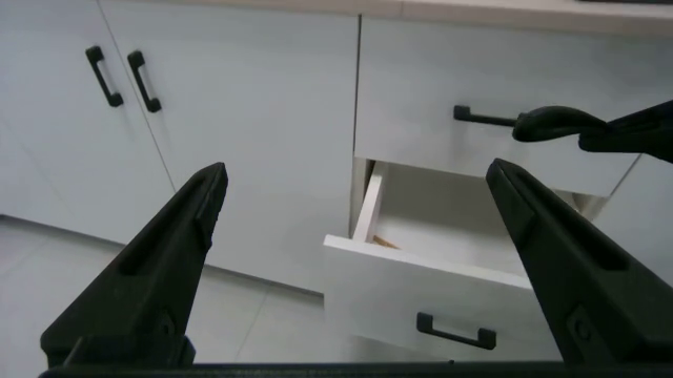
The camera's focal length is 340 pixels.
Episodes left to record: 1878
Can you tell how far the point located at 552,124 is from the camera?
276 millimetres, roughly.
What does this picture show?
A robot or hand-held gripper faces white cabinets with dark handles, and one of the lower drawers is pulled out.
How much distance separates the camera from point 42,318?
Point 42,318 sits about 876 millimetres away.
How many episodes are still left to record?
1878 episodes
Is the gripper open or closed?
The gripper is open.
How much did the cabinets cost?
The photo can't tell me that.
